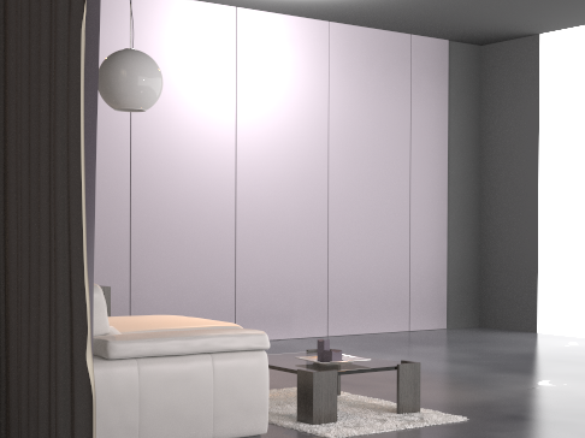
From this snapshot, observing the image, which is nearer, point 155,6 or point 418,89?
point 155,6

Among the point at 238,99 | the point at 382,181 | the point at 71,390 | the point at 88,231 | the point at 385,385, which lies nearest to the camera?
the point at 71,390

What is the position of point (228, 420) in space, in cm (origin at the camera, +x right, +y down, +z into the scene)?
(-28, 89, 476)

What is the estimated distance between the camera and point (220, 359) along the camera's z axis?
4754mm

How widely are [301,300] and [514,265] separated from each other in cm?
235

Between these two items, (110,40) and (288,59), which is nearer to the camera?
(110,40)

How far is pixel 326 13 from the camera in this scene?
9856 millimetres

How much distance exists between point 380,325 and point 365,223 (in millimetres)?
1031

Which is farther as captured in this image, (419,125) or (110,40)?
(419,125)

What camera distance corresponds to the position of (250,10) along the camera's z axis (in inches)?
384

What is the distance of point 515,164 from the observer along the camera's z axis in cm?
1081

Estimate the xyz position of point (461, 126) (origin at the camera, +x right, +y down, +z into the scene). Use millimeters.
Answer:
(1777, -969, 11122)

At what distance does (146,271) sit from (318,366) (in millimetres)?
3768

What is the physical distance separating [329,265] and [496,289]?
6.54 feet

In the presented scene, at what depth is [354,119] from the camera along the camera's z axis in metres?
10.4

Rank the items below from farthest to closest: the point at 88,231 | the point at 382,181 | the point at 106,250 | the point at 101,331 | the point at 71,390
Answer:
the point at 382,181, the point at 106,250, the point at 101,331, the point at 88,231, the point at 71,390

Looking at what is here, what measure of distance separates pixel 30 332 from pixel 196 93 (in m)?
6.95

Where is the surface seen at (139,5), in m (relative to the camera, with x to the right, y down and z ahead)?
(-1.27, -1.79, 9.17)

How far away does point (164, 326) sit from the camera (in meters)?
6.63

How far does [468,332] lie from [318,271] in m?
1.71

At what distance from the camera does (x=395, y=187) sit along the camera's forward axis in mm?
10617

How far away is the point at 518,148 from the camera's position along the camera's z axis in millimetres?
10786

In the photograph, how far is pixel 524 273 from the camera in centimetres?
1068
